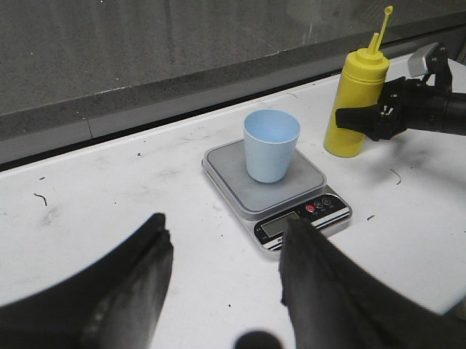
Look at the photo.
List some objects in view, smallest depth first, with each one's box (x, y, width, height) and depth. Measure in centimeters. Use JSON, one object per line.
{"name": "gray digital kitchen scale", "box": [202, 140, 150, 114], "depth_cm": 46.7}
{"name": "light blue cup", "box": [244, 110, 56, 73], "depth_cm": 51.2}

